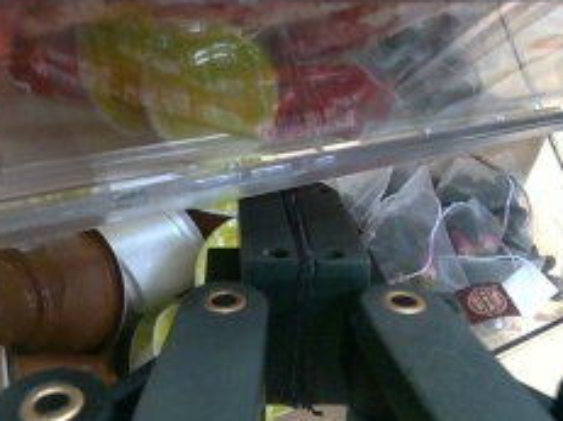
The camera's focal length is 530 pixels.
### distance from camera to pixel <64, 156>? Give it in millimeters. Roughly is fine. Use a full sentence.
The estimated depth of pixel <64, 156> from the camera is 139 mm.

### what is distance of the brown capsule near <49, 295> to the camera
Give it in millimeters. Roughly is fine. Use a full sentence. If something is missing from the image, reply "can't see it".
Measured from the camera, the brown capsule near <49, 295> is 160 mm away.

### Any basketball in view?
Nope

